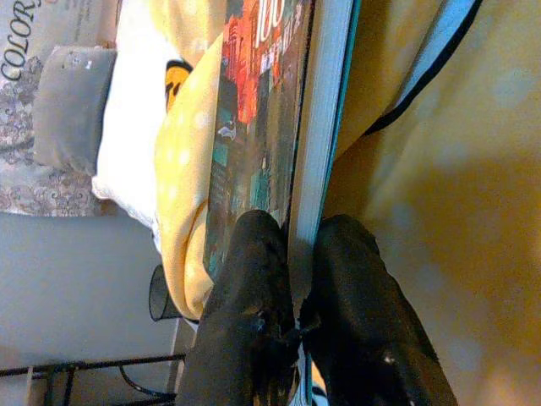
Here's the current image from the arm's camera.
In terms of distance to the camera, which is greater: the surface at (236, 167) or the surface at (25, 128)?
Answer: the surface at (25, 128)
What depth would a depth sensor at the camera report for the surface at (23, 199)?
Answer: About 108.3 cm.
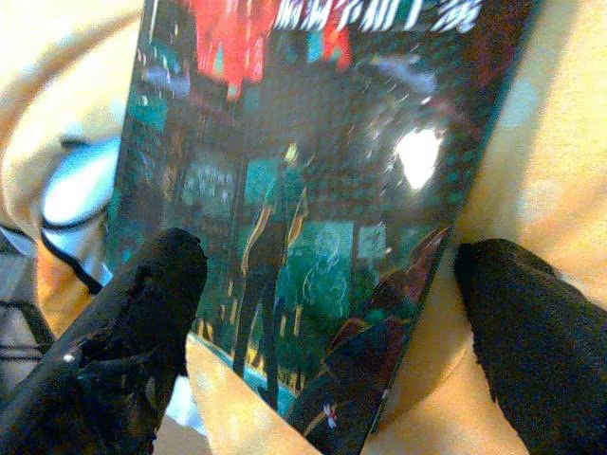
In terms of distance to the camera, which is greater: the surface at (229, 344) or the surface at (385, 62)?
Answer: the surface at (229, 344)
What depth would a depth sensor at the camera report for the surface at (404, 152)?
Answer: About 8.6 cm.
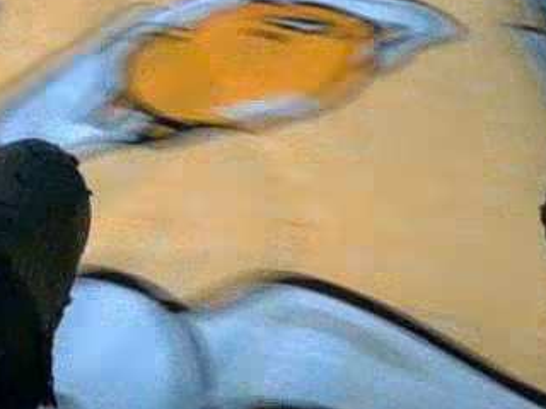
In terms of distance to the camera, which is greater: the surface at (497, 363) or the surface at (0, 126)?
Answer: the surface at (0, 126)
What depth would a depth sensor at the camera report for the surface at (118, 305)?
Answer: About 29.1 cm.
